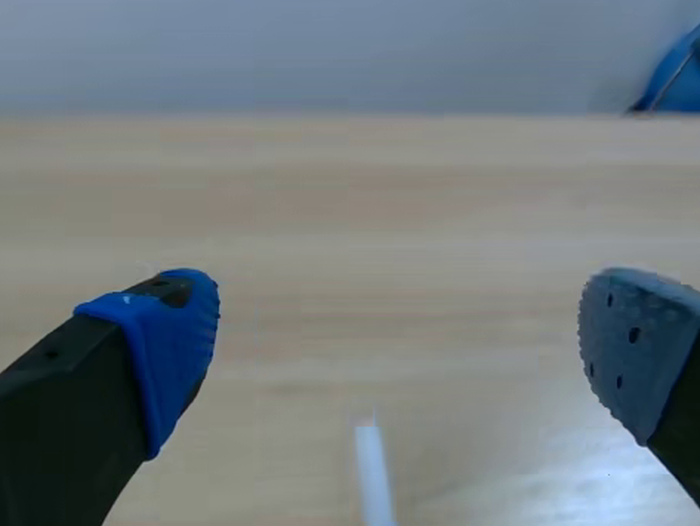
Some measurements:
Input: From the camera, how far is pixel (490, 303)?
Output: 0.312 m.
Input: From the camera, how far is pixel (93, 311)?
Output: 0.092 m.
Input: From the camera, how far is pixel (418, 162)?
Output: 0.403 m.
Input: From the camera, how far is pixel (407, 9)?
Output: 0.965 m.
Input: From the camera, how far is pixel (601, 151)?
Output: 0.429 m.
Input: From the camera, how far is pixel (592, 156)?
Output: 0.423 m.
